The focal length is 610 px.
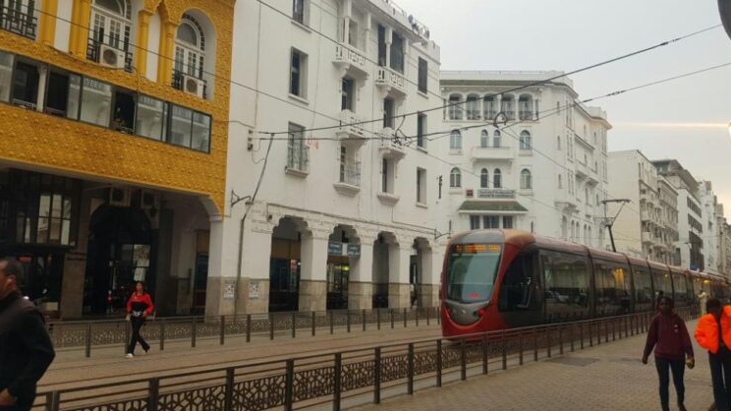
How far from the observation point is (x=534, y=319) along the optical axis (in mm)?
17881

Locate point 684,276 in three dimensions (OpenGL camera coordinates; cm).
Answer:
(2109, -471, -4064)

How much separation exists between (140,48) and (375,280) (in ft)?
71.6

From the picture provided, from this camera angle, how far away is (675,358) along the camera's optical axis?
863cm

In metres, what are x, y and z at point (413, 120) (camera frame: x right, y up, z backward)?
(2.79, 4.98, -35.94)

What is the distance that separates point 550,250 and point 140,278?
16628mm

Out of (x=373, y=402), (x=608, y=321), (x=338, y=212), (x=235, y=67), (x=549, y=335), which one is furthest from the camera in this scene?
(x=338, y=212)

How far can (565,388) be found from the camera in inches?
438

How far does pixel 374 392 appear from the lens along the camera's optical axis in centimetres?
956

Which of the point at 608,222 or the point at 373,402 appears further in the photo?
the point at 608,222

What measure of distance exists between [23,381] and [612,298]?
24.8 meters

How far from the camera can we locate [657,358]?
8767 millimetres

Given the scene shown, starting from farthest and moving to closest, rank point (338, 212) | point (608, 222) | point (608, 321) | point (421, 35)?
1. point (608, 222)
2. point (421, 35)
3. point (338, 212)
4. point (608, 321)

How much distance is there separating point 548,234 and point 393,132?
84.1 ft

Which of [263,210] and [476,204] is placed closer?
[263,210]

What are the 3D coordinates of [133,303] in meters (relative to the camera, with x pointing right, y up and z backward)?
(-5.66, -2.38, -14.91)

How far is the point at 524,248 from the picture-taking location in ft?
58.0

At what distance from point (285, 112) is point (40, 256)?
438 inches

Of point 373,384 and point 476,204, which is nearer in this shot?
point 373,384

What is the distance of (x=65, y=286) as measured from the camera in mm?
21924

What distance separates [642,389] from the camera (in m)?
11.3

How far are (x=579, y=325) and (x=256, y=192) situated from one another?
43.7 feet

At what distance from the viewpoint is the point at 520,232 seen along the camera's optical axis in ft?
59.8
